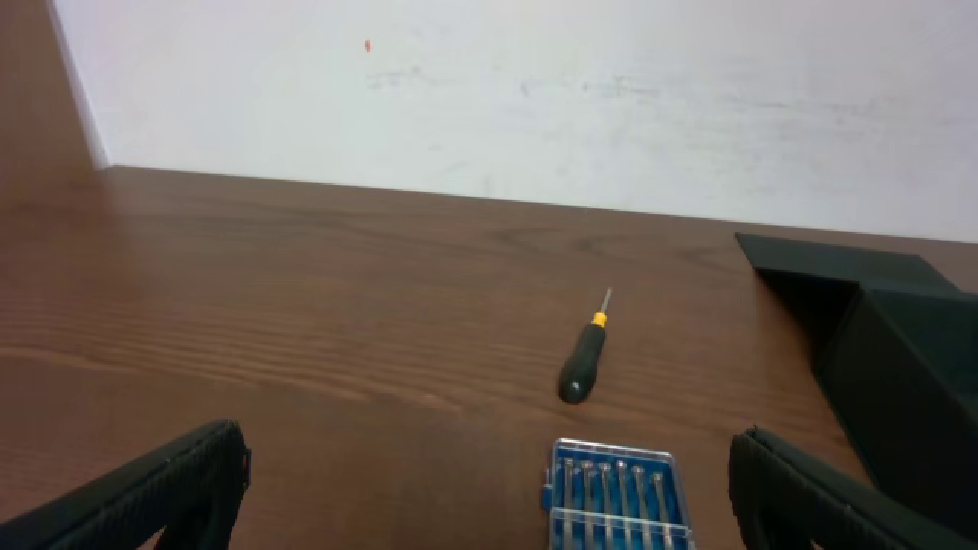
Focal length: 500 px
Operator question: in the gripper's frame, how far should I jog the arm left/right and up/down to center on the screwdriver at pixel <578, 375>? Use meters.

Move the gripper 0.058 m to the right and 0.135 m down.

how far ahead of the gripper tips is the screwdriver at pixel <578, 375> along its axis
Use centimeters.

20.0 cm from the fingertips.

